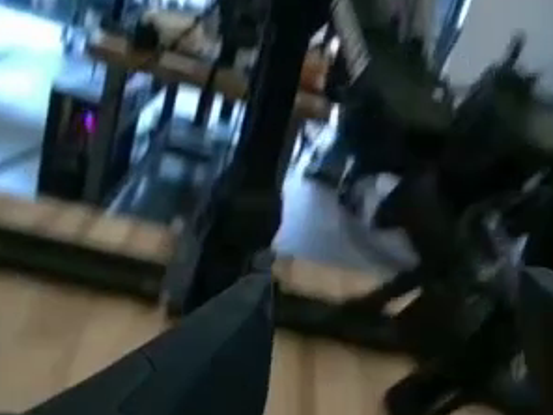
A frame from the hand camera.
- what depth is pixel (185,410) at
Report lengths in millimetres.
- 65 mm
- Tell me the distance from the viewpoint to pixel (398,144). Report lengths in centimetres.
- 39.7 cm
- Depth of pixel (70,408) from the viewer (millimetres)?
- 64 mm
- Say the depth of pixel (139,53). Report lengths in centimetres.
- 186.2 cm
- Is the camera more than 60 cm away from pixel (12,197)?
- Yes
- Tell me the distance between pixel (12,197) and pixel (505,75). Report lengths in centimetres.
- 69.0 cm
